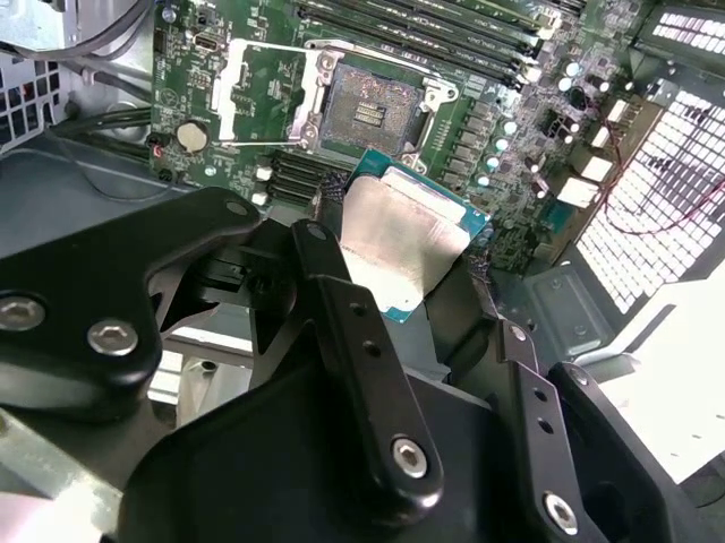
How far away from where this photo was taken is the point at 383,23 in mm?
268

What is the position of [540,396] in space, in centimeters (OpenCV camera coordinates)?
(3.8, 2.7, 9.4)

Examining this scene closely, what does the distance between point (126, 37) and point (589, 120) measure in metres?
0.31

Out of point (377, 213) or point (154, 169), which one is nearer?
point (377, 213)

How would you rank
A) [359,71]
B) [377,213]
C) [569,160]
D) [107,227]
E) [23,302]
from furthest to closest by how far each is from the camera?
[569,160]
[359,71]
[377,213]
[107,227]
[23,302]

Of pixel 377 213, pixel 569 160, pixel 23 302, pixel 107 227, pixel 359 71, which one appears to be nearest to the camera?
pixel 23 302

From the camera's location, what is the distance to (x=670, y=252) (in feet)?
0.77

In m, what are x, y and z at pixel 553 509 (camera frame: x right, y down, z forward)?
(0.029, 0.036, 0.066)

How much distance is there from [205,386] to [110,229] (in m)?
0.39

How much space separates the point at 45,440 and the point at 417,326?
0.24 metres

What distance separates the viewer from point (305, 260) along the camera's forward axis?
0.10m

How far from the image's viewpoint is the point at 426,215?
0.463ft

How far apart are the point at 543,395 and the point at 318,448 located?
0.169ft

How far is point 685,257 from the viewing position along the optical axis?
22.3cm

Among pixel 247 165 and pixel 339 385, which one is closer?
pixel 339 385

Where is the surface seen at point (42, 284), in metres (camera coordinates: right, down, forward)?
(-0.047, 0.002, 0.065)

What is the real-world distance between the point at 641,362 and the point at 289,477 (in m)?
0.24

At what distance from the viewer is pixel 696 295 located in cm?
21.3

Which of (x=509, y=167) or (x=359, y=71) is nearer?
(x=359, y=71)

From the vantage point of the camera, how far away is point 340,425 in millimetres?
69

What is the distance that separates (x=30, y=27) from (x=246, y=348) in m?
0.18

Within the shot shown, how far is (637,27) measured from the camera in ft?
0.88

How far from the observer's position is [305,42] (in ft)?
0.91
